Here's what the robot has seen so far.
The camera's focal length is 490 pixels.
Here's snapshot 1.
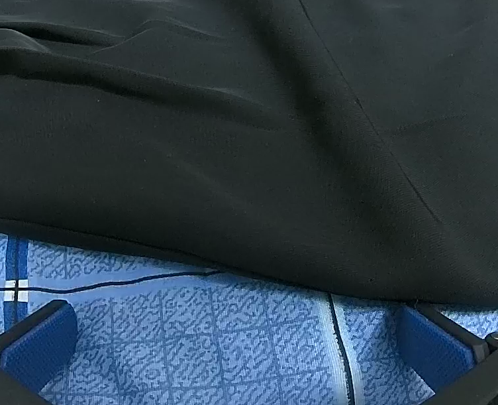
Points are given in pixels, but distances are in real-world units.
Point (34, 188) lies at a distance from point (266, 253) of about 94 mm.
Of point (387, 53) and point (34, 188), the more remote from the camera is point (387, 53).
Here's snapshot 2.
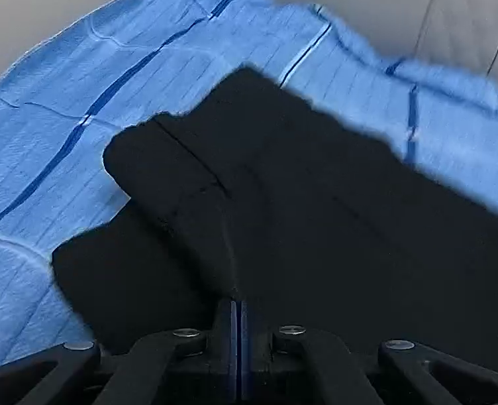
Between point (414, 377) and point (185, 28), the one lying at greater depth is point (185, 28).
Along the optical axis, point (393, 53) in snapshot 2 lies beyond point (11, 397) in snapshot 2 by 416 mm.
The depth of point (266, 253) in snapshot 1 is 170 mm.
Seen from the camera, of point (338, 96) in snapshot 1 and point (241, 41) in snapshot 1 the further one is point (241, 41) in snapshot 1.
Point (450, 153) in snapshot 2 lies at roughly 351 mm from the camera.
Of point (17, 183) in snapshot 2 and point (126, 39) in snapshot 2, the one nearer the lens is point (17, 183) in snapshot 2.
